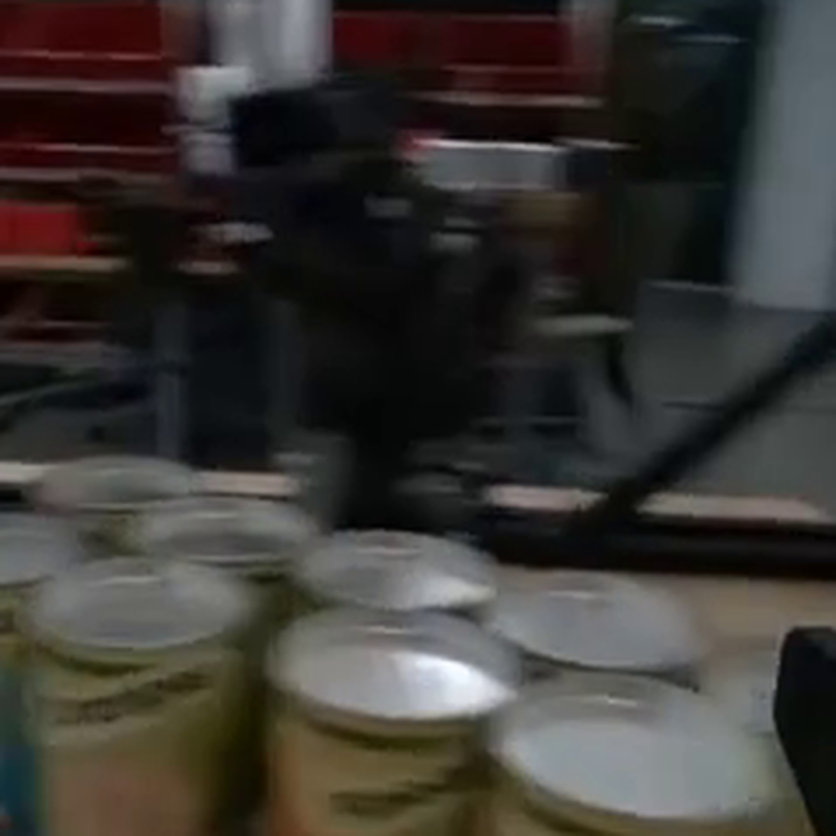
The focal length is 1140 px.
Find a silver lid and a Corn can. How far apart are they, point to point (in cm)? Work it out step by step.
Silver lid: at (383, 666), depth ≈ 30.3 cm
Corn can: at (631, 795), depth ≈ 24.9 cm
Gap in the image plane ≈ 5.5 cm
Depth gap = 30.3 - 24.9 = 5.4 cm
Straight-line distance = √(gap in the image plane² + depth gap²) = √(5.5² + 5.4²) = 7.7 cm
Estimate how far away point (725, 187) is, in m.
5.017
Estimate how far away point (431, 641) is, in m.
0.319
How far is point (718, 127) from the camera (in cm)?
497.8
